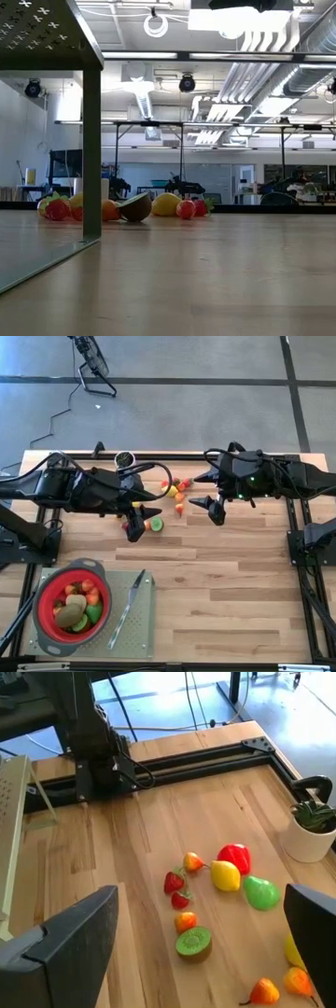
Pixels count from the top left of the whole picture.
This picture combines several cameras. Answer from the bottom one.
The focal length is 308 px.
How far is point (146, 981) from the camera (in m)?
0.409
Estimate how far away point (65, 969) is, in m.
0.066
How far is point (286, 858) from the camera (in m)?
0.524
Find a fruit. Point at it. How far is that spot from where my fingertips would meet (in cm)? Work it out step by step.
Where the fingertips would meet: pixel (207, 894), depth ≈ 10.9 cm
Fruit: pixel (225, 875), depth ≈ 47.1 cm
Ahead = object depth − fingertip depth = 47.1 − 10.9 = 36.2 cm
Right of the fingertips ≈ 6.3 cm
Down from the fingertips ≈ 3.1 cm
Total distance = √(ahead² + right² + down²) = √(36.2² + 6.3² + 3.1²) = 36.9 cm
